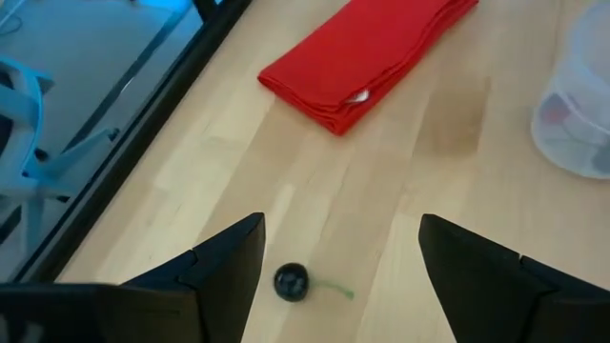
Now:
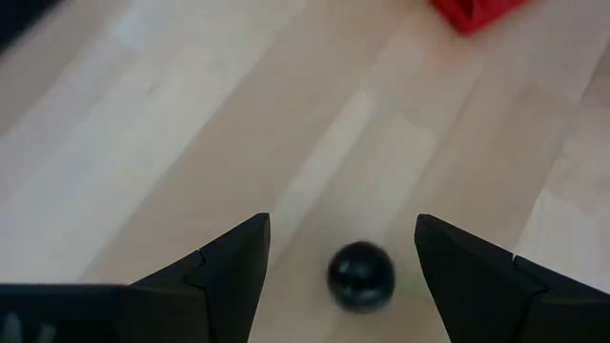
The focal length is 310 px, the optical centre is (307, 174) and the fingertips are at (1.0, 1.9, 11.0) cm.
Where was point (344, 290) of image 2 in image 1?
[283, 288]
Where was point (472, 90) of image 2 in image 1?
[348, 166]
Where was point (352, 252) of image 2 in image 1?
[285, 268]
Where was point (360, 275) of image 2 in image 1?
[289, 279]
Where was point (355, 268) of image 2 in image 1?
[287, 276]
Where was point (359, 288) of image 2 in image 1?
[290, 286]
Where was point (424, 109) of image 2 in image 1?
[322, 184]
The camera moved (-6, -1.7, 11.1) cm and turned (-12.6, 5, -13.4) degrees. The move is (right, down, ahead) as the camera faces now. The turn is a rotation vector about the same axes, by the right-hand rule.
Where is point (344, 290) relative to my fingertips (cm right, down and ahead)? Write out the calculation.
Same point in image 1: (283, 288)
Lens distortion: small
With the camera's turn undone = (283, 288) rotated by (12.6, -5, 13.4) degrees = (240, 206)
Shift in x = 240 - 344 = -104 px
Pixels from centre = 240 - 307 = -67 px
Depth = (focal length × move right - pixels from centre × move ahead) / shift = (310 × (-6) - (-67) × 11.1) / (-104) = (-1860 - (-743.7)) / (-104) = -1116.3 / (-104) = 10.7 cm
Right of the camera = (x - centre x) × depth / focal length = (344 - 307) × 10.7 / 310 = 1.3 cm
Down from the camera = (y - centre y) × depth / focal length = (290 - 174) × 10.7 / 310 = 4.0 cm
From the fingertips = (right, down, depth) - fingertips = (1.3, 4.0, 10.7) - (1.0, 1.9, 11.0) = (0.3, 2.1, -0.3) cm
Is that point where the fingertips would close? no
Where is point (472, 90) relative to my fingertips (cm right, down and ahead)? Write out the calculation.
Same point in image 1: (348, 166)
Lens distortion: small
With the camera's turn undone = (348, 166) rotated by (12.6, -5, 13.4) degrees = (330, 104)
Shift in x = 330 - 472 = -142 px
Pixels from centre = 330 - 307 = 23 px
Depth = (focal length × move right - pixels from centre × move ahead) / shift = (310 × (-6) - 23 × 11.1) / (-142) = (-1860 - 255.3) / (-142) = -2115.3 / (-142) = 14.9 cm
Right of the camera = (x - centre x) × depth / focal length = (472 - 307) × 14.9 / 310 = 7.9 cm
Down from the camera = (y - centre y) × depth / focal length = (90 - 174) × 14.9 / 310 = -4.0 cm
From the fingertips = (right, down, depth) - fingertips = (7.9, -4.0, 14.9) - (1.0, 1.9, 11.0) = (6.9, -5.9, 3.9) cm
Is that point where the fingertips would close? no
